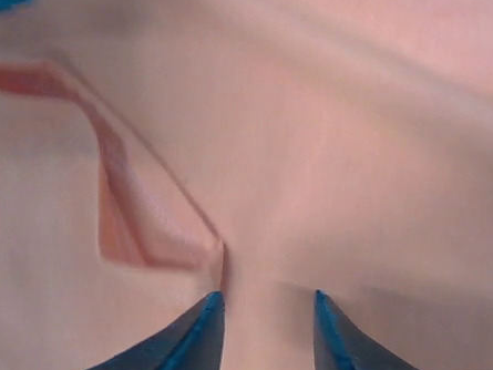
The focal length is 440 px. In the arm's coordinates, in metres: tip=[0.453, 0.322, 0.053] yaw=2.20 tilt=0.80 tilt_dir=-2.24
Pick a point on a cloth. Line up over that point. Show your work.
Cloth: at (402, 150)
Where the gripper would land: (290, 286)
Gap right in the image ≈ 0.043 m
Gap up in the image ≈ 0.054 m
Image right, in the arm's axes = (cos(yaw), sin(yaw)) = (cos(2.20), sin(2.20)) = (-0.589, 0.808)
Image up, in the arm's axes = (-sin(yaw), cos(yaw)) = (-0.808, -0.589)
Move = gap right * image right + gap up * image up = 0.043 * (-0.589, 0.808) + 0.054 * (-0.808, -0.589) = (-0.069, 0.003) m
Target = tip + move = (0.453, 0.322) + (-0.069, 0.003) = (0.384, 0.325) m
Distance to move = sqrt((-0.069)^2 + 0.003^2) = 0.069 m
Lined up to begin with (within 0.02 m)? 0.069 >= 0.02, so no
